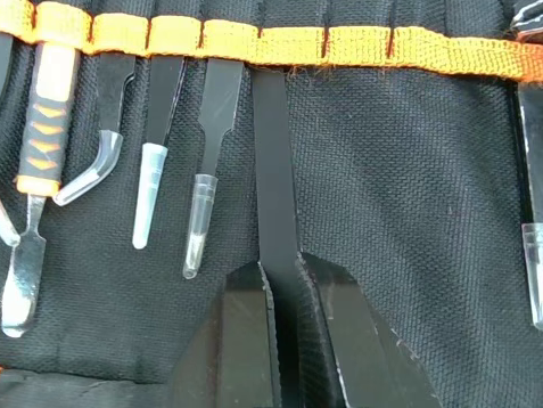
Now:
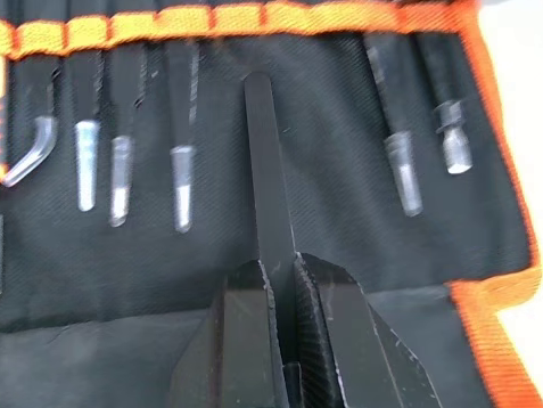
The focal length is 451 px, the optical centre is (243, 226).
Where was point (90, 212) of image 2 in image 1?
[142, 251]
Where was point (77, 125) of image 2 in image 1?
[144, 146]
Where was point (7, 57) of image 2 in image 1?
[79, 52]
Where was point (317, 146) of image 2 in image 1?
[425, 219]
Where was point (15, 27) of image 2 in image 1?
[93, 16]
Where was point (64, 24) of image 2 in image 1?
[149, 20]
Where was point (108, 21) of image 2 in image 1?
[201, 24]
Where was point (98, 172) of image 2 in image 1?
[160, 207]
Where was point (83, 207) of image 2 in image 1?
[135, 244]
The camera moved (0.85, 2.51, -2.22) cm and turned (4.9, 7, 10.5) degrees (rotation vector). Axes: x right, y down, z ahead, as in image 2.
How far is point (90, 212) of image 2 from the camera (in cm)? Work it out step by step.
Same point in image 1: (142, 251)
Lens distortion: small
Without the rotation = (142, 251) rotated by (-4.9, -7, -10.5) degrees = (91, 315)
Disparity in y = 315 - 212 = 103 px
Pixels from centre = 315 - 226 = 89 px
Depth = (focal length * move down - pixels from centre * move ahead) / disparity = (451 * 2.51 - 89 * (-2.22)) / 103 = (1132.01 - (-197.58)) / 103 = 1329.59 / 103 = 12.9 cm
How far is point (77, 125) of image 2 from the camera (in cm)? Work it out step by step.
Same point in image 1: (144, 146)
Lens distortion: small
Without the rotation = (144, 146) rotated by (-4.9, -7, -10.5) degrees = (76, 208)
Disparity in y = 208 - 125 = 83 px
Pixels from centre = 208 - 226 = -18 px
Depth = (focal length * move down - pixels from centre * move ahead) / disparity = (451 * 2.51 - (-18) * (-2.22)) / 83 = (1132.01 - 39.96) / 83 = 1092.05 / 83 = 13.2 cm
